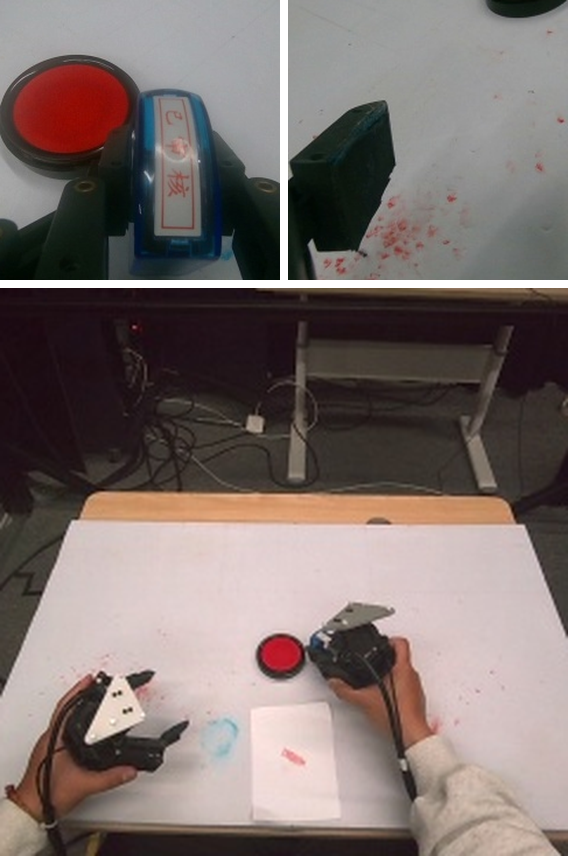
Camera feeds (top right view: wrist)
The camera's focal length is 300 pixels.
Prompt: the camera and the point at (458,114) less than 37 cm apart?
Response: yes

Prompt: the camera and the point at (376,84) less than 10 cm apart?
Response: no

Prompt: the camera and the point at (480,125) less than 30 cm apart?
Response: yes

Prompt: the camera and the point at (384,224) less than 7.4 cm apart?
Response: no

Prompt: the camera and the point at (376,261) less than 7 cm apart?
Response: no

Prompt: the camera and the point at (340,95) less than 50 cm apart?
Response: yes

